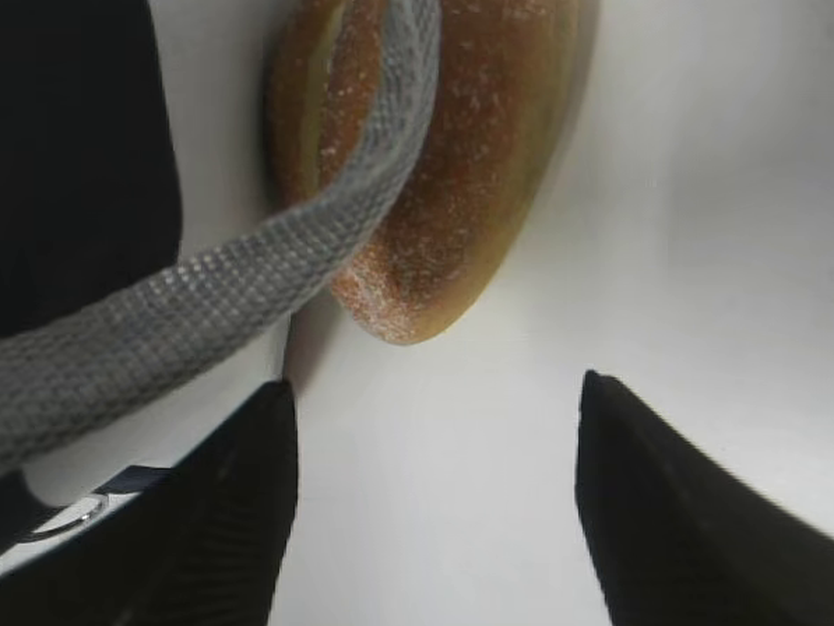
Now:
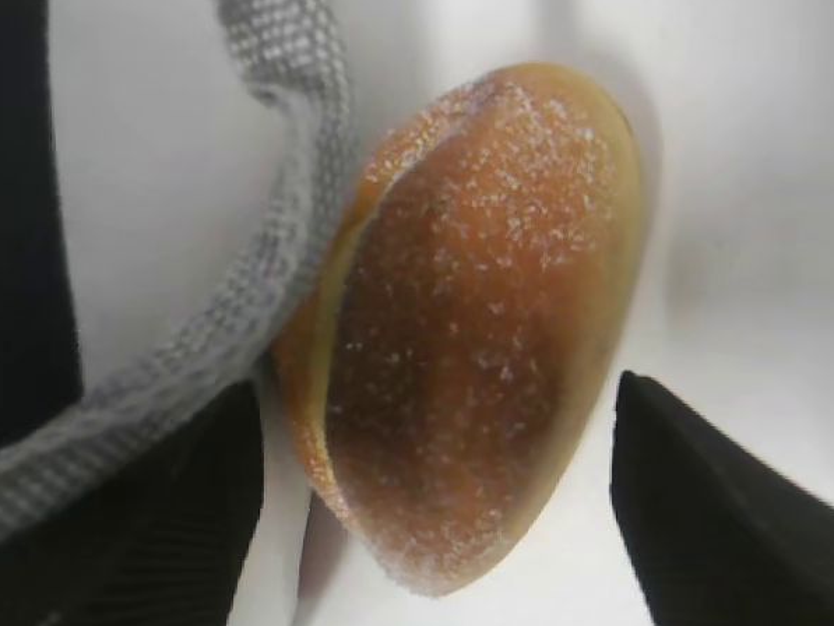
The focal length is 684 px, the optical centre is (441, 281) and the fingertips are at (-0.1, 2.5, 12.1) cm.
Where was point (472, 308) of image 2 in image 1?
[447, 44]
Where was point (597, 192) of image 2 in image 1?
out of view
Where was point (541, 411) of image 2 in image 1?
[501, 142]
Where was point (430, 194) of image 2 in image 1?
out of view
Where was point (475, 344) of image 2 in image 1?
[450, 74]
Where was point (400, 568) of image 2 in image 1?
[381, 294]
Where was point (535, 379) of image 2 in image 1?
[497, 112]
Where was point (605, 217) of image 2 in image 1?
out of view
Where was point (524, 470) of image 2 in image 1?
[488, 194]
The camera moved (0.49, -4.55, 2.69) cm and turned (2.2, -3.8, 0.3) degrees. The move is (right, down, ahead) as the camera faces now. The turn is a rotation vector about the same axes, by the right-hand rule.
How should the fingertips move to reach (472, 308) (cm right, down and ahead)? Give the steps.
Same point in image 1: (447, 44)
Lens distortion: small
Without the rotation = (447, 44) rotated by (-2.2, 3.8, -0.3) degrees = (491, 72)
Disparity in y = 72 - 308 = -236 px
Pixels from centre = 72 - 281 = -209 px
Depth = (focal length × move down - pixels from centre × move ahead) / disparity = (684 × (-4.55) - (-209) × 2.69) / (-236) = (-3112.2 - (-562.21)) / (-236) = -2549.99 / (-236) = 10.8 cm
Right of the camera = (x - centre x) × depth / focal length = (472 - 441) × 10.8 / 684 = 0.5 cm
Down from the camera = (y - centre y) × depth / focal length = (308 - 281) × 10.8 / 684 = 0.4 cm
From the fingertips = (right, down, depth) - fingertips = (0.5, 0.4, 10.8) - (-0.1, 2.5, 12.1) = (0.6, -2.1, -1.3) cm
Between the fingers? no
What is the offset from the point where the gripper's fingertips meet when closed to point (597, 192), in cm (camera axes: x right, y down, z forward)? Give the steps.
Same point in image 1: out of view, so can't triangulate
Estimated depth ≈ 12.1 cm
Right of the camera = (x - centre x) × depth / focal length = (597 - 441) × 12.1 / 684 = 2.8 cm
Down from the camera = (y - centre y) × depth / focal length = (192 - 281) × 12.1 / 684 = -1.6 cm
From the fingertips = (right, down, depth) - fingertips = (2.8, -1.6, 12.1) - (-0.1, 2.5, 12.1) = (2.9, -4.1, 0.0) cm
Between the fingers? no
